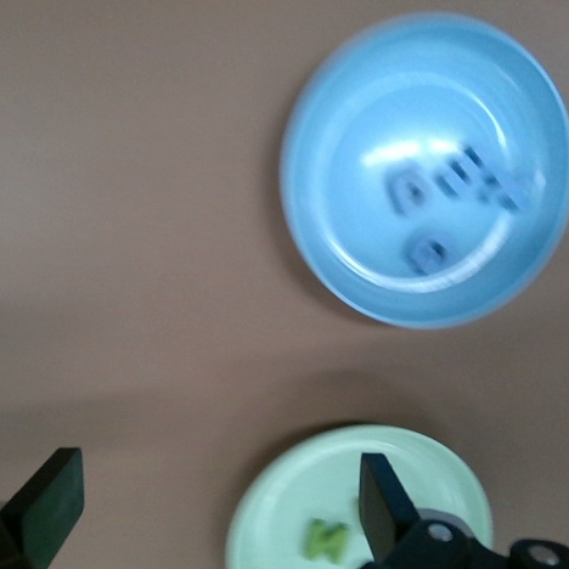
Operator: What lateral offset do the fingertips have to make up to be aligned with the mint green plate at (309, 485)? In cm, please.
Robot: Right: 5.4 centimeters.
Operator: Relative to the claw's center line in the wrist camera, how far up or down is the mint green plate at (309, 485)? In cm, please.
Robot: Down: 9.9 centimeters.
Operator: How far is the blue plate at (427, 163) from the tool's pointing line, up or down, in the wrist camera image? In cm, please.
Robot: Up: 14.0 centimeters.
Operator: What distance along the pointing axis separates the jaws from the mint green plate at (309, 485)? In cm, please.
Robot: Approximately 18.7 centimeters.
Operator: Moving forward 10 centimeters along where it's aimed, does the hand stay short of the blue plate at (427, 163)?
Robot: Yep.
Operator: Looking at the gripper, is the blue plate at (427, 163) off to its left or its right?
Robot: Right.
